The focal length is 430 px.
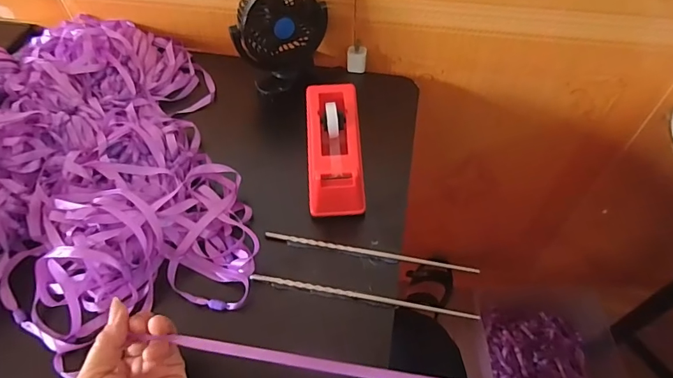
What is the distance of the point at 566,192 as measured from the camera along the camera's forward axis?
33.16 inches

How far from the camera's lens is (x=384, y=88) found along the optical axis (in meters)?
0.668

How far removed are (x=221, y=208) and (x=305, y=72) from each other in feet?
0.921

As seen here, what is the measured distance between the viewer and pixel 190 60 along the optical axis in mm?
642

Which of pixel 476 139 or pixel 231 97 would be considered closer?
pixel 231 97

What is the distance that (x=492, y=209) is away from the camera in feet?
2.967

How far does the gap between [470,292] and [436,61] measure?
65.2 cm

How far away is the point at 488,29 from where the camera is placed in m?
0.581

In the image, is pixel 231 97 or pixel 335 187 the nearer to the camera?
pixel 335 187

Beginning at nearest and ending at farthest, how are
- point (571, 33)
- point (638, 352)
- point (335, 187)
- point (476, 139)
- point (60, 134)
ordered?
point (335, 187), point (60, 134), point (571, 33), point (476, 139), point (638, 352)

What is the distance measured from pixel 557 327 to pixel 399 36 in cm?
90.0

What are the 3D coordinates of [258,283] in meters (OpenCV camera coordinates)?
(-0.078, 0.094, 0.439)

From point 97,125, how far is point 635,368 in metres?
1.154

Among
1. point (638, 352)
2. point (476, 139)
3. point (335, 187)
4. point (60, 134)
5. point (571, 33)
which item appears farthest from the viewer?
point (638, 352)

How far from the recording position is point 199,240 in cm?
44.9

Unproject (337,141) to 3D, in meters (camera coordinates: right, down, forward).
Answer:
(0.002, -0.052, 0.464)

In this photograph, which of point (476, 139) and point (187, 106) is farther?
point (476, 139)

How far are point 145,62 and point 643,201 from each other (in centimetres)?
88.7

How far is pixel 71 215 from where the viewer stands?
0.415 meters

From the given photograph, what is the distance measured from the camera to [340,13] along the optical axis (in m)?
0.597

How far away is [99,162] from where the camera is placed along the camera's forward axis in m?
0.469

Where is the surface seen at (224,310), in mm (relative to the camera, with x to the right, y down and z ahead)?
(-107, 117, 427)

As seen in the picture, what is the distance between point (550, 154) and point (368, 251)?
48.7cm
